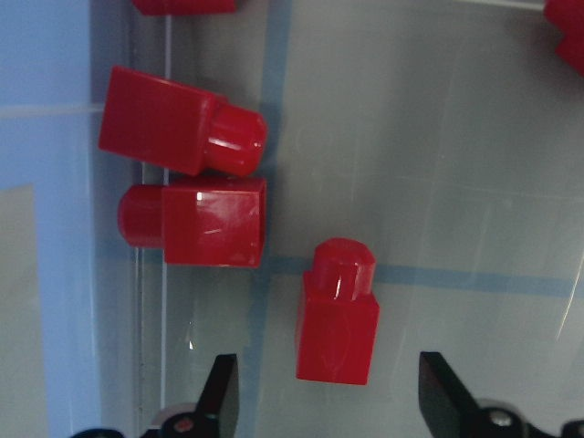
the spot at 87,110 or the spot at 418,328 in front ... the spot at 87,110
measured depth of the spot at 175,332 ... 21.4cm
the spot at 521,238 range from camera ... 20.7cm
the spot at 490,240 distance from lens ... 20.7cm
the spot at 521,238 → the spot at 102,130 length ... 19.3cm
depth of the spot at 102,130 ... 15.2cm
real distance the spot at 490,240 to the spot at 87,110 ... 18.7cm
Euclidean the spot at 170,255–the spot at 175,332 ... 6.7cm
